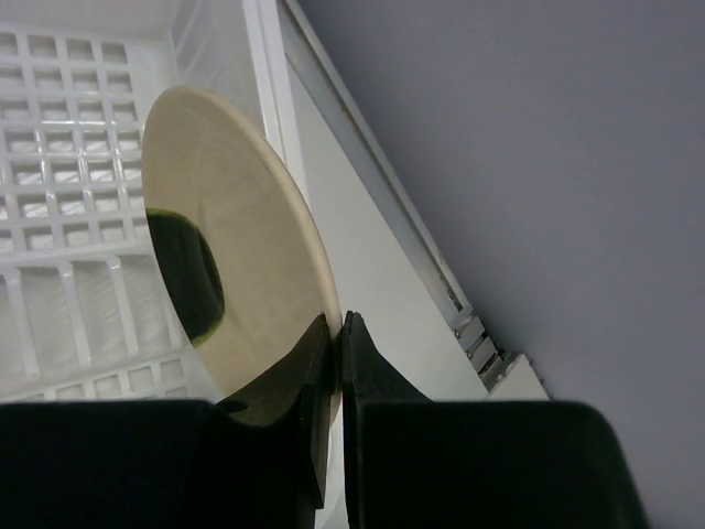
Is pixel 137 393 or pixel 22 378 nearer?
pixel 22 378

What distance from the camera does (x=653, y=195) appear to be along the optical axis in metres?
0.286

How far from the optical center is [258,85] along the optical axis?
202mm

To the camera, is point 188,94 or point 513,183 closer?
point 188,94

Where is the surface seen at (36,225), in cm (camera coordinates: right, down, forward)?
(-19.5, -2.6, 26.4)

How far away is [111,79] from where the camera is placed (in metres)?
0.287

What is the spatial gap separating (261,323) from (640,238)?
0.277m

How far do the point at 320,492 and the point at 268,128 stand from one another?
0.544ft

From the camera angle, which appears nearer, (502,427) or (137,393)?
(502,427)

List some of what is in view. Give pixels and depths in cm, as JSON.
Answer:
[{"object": "cream plate", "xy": [242, 254], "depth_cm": 19.0}]

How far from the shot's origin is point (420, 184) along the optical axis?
431 millimetres

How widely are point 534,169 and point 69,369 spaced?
35.3cm

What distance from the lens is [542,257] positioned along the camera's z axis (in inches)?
15.09

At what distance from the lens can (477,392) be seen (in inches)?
17.89

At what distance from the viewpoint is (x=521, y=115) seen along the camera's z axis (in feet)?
1.038

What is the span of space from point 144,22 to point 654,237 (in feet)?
1.211

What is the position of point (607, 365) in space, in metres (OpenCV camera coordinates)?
(0.240, 0.093, 0.409)

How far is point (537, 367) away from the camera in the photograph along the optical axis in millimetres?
485
